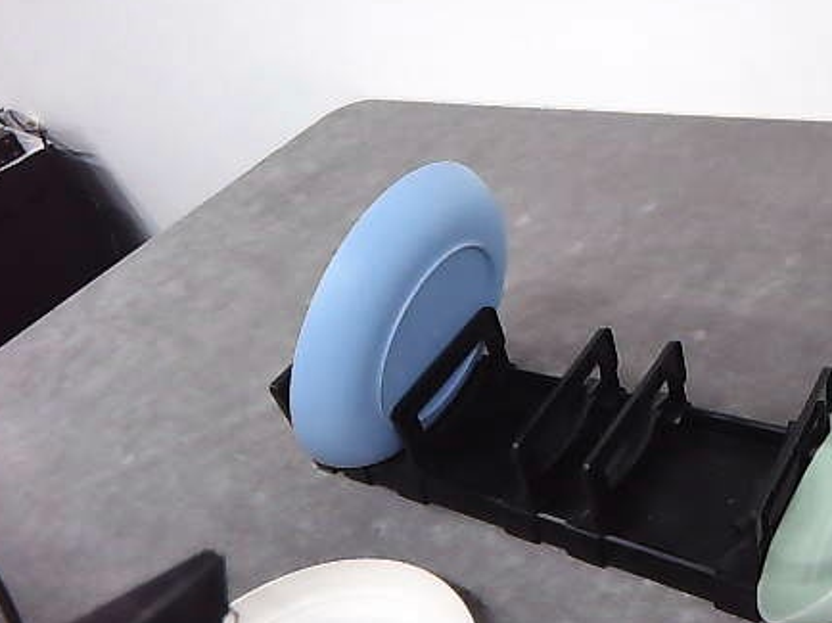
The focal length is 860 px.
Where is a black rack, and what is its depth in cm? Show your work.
Pixel: (660, 487)
Edge pixels: (431, 367), (790, 494)
Size in pixels = sqrt((790 - 431)**2 + (494 - 367)**2) = 381 px
True size ~ 22.4 cm
Depth = focal length * true size / size in pixels = 860 * 22.4 / 381 = 50.6 cm
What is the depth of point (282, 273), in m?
0.82
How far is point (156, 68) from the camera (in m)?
1.33
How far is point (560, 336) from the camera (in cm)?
64.3
